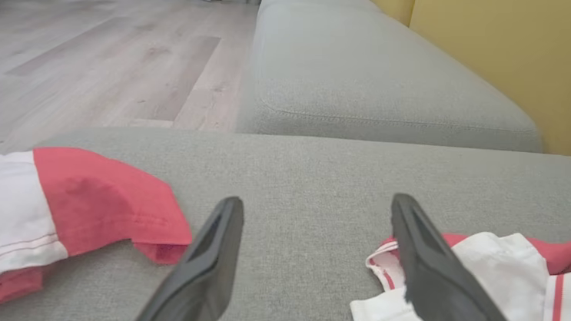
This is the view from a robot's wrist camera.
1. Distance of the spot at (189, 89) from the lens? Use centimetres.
157.0 centimetres.
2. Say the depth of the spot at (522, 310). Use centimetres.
19.6 centimetres.
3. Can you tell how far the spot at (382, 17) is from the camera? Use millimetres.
1430 millimetres.
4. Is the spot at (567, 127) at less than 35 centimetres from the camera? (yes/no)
No.
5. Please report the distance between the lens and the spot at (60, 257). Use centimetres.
23.8 centimetres.
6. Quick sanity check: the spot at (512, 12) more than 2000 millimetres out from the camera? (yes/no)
No.
